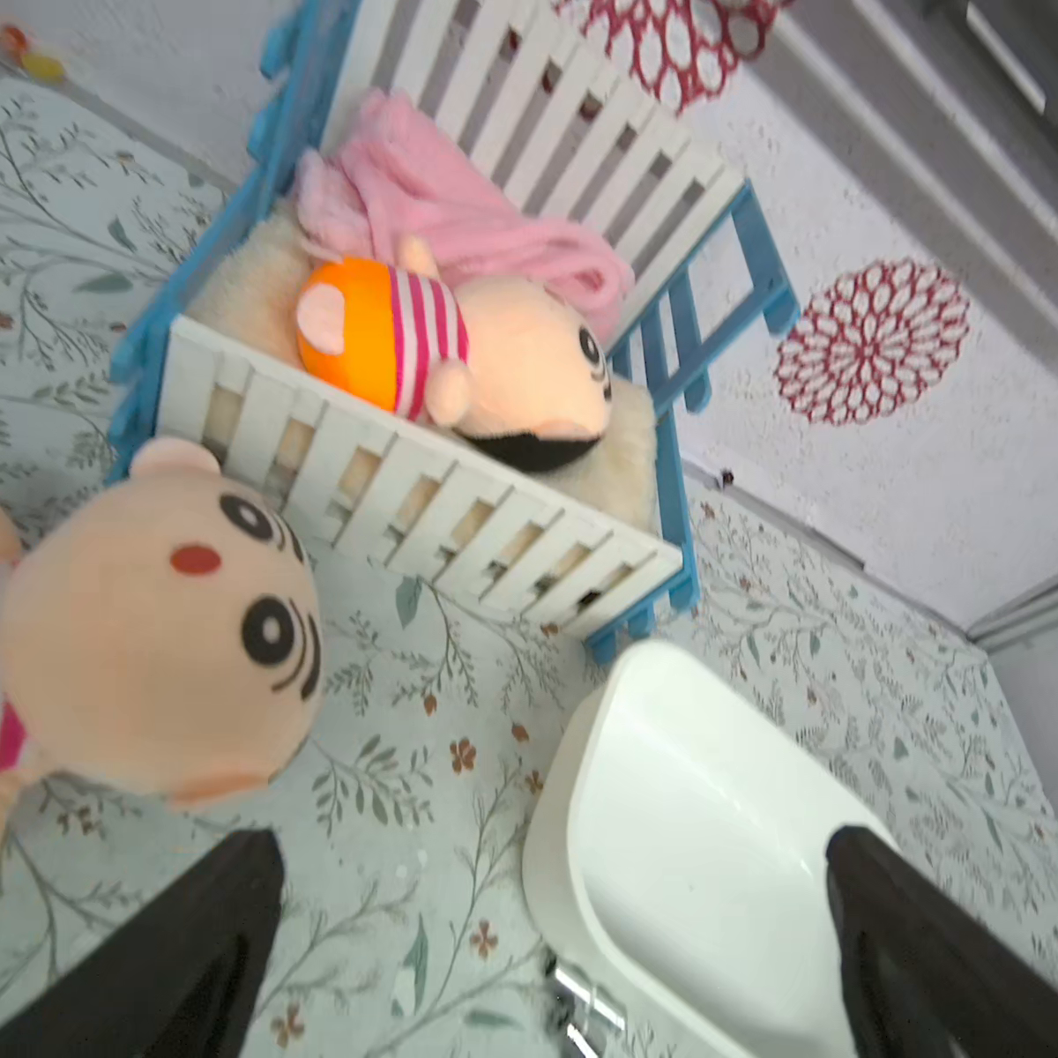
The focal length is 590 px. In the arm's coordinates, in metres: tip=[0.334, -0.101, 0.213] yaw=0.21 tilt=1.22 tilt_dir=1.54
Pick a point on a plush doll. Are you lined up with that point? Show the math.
Plush doll: at (480, 354)
Spot straight below the gripper: (278, 959)
Offset right in the image ≈ 0.006 m
Offset up in the image ≈ 0.228 m
Image right, in the arm's axes = (cos(yaw), sin(yaw)) = (cos(0.21), sin(0.21)) = (0.978, 0.208)
Image up, in the arm's axes = (-sin(yaw), cos(yaw)) = (-0.208, 0.978)
Move = offset right × image right + offset up × image up = 0.006 × (0.978, 0.208) + 0.228 × (-0.208, 0.978) = (-0.042, 0.224) m
Goal = tip + move = (0.334, -0.101) + (-0.042, 0.224) = (0.292, 0.123) m
Distance to move = √((-0.042)² + 0.224²) = 0.228 m
Lined up (within 0.02 m)? 0.228 ≥ 0.02, so no
